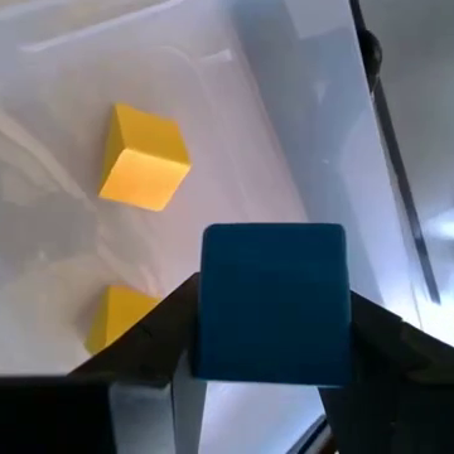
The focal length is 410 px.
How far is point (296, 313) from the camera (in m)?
0.078
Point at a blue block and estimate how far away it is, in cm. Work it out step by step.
Pixel: (273, 338)
Endpoints: (272, 223), (272, 381)
Size in pixels = 381 - 223 = 158 px
Actual size: about 3.0 cm
Distance = focal length * actual size / size in pixels = 410 * 3.0 / 158 = 7.8 cm
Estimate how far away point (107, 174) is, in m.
0.171
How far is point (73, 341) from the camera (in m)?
0.181
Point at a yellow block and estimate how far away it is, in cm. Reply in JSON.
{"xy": [146, 163], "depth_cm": 16.7}
